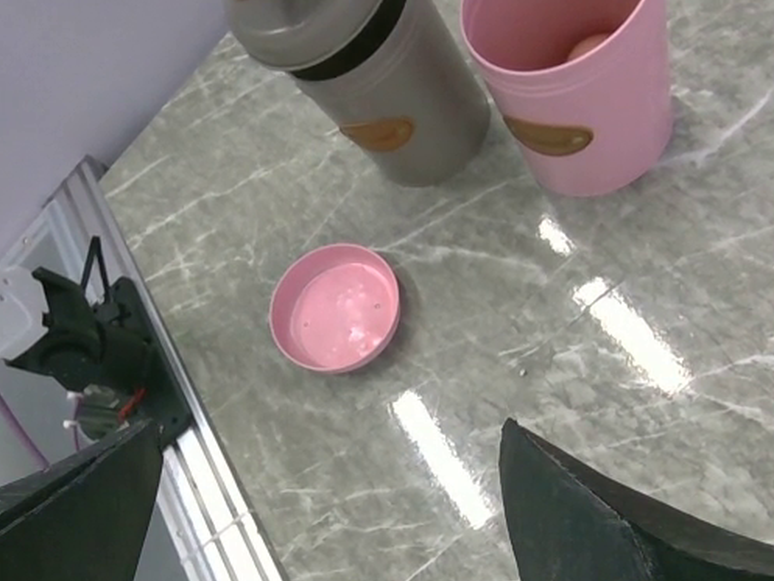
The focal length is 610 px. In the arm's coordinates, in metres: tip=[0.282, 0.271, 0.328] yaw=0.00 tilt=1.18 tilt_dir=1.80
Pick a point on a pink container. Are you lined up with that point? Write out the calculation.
Pink container: pixel (591, 116)
Where the gripper would land if lowered vertically: (569, 485)
Gap right in the picture ≈ 0.047 m
Gap up in the picture ≈ 0.205 m
Picture right, in the arm's axes = (cos(yaw), sin(yaw)) = (cos(0.00), sin(0.00)) = (1.000, 0.000)
Picture up, in the arm's axes = (-sin(yaw), cos(yaw)) = (0.000, 1.000)
Move = gap right × picture right + gap up × picture up = 0.047 × (1.000, 0.000) + 0.205 × (0.000, 1.000) = (0.047, 0.205) m
Target = tip + move = (0.282, 0.271) + (0.047, 0.205) = (0.329, 0.476) m
Length of the move = √(0.047² + 0.205²) = 0.210 m
Lined up (within 0.02 m)? 0.210 ≥ 0.02, so no
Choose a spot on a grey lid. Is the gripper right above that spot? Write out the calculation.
Grey lid: pixel (290, 30)
Where the gripper would land if lowered vertically: (569, 485)
Gap right in the picture ≈ -0.096 m
Gap up in the picture ≈ 0.249 m
Picture right, in the arm's axes = (cos(yaw), sin(yaw)) = (cos(0.00), sin(0.00)) = (1.000, 0.000)
Picture up, in the arm's axes = (-sin(yaw), cos(yaw)) = (0.000, 1.000)
Move = gap right × picture right + gap up × picture up = -0.096 × (1.000, 0.000) + 0.249 × (0.000, 1.000) = (-0.096, 0.249) m
Target = tip + move = (0.282, 0.271) + (-0.096, 0.249) = (0.186, 0.520) m
Length of the move = √((-0.096)² + 0.249²) = 0.267 m
Lined up (within 0.02 m)? 0.267 ≥ 0.02, so no
